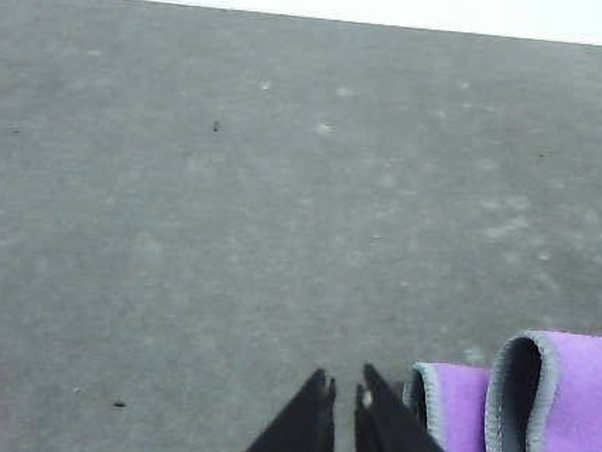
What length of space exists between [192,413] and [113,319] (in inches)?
2.61

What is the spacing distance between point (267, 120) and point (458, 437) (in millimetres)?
310

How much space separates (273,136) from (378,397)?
364 millimetres

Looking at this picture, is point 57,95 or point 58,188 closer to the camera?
point 58,188

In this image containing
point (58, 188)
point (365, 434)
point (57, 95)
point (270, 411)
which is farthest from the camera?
point (57, 95)

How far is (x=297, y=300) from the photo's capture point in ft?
1.03

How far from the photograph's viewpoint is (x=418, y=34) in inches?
27.07

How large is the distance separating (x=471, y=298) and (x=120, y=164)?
0.751 feet

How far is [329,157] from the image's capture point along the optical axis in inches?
17.34

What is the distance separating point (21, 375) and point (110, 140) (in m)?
0.20

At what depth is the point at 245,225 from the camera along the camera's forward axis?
0.36 metres

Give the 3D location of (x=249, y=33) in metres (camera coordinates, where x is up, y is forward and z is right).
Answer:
(0.190, 0.641, -0.050)

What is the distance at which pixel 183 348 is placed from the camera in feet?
0.93

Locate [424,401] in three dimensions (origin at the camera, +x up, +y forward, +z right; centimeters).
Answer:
(-6.8, 24.5, 4.8)

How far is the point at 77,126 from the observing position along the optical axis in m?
0.45

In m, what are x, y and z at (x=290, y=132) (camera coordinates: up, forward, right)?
(0.068, 0.467, -0.008)

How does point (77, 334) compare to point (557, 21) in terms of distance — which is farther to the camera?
point (557, 21)

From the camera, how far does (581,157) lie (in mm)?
473

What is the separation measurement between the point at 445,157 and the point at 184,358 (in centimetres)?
25.7

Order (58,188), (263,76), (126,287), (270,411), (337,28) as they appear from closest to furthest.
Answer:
(270,411)
(126,287)
(58,188)
(263,76)
(337,28)

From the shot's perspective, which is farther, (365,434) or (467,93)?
(467,93)

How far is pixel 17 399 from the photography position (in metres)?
0.26

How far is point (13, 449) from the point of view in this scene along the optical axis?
0.778 feet
